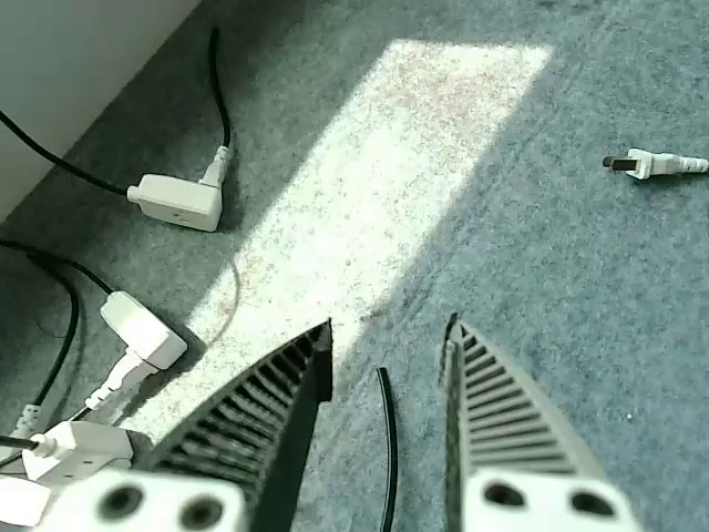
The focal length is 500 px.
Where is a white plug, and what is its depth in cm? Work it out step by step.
Pixel: (173, 200)
Opposite edges: (143, 176), (221, 189)
Size in the image = sqrt((221 - 143)**2 + (189 - 176)**2) = 79 px
Physical size ~ 4.8 cm
Distance = focal length * physical size / size in the image = 500 * 4.8 / 79 = 30.4 cm
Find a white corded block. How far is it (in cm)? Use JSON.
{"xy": [74, 449], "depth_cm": 24.7}
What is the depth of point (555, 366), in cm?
26.2
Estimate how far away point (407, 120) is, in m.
0.336
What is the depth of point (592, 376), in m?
0.257
